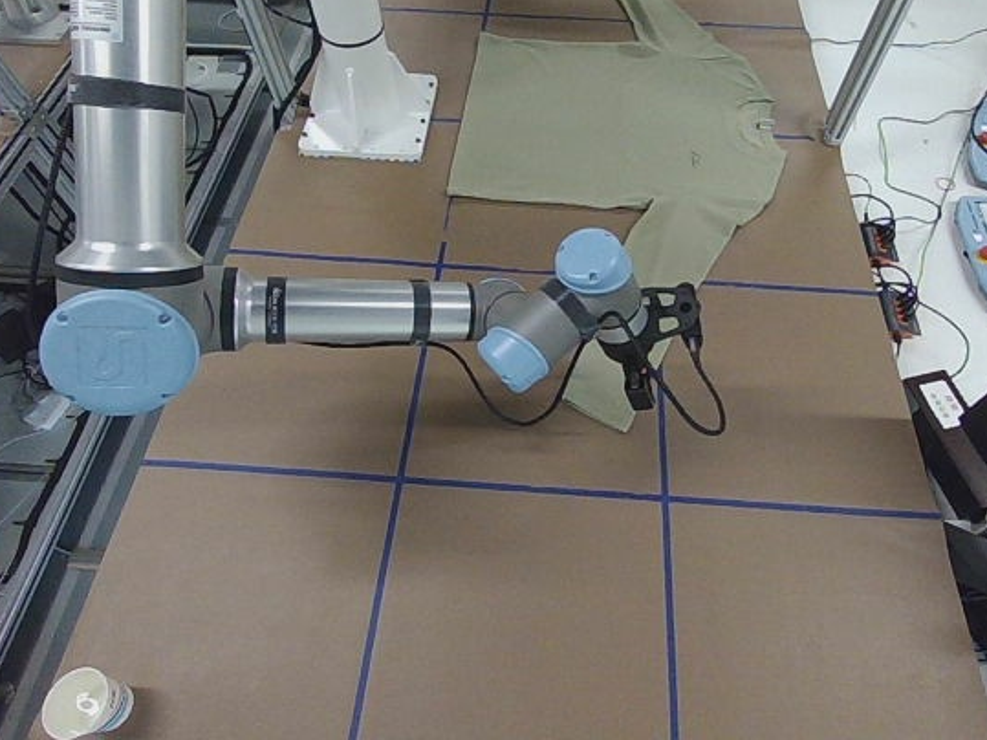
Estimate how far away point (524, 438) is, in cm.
106.0
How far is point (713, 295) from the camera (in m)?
1.22
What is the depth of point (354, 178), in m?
1.39
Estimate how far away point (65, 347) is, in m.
0.55
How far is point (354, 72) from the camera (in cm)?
131.5
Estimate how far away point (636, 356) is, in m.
0.84
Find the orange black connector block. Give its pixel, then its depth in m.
(881, 244), 1.376 m
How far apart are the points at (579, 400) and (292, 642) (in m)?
0.53
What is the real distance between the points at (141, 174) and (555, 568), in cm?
71.7
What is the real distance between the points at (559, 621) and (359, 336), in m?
0.47
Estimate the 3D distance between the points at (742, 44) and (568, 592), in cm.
132.0
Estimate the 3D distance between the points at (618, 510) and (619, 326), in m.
0.36
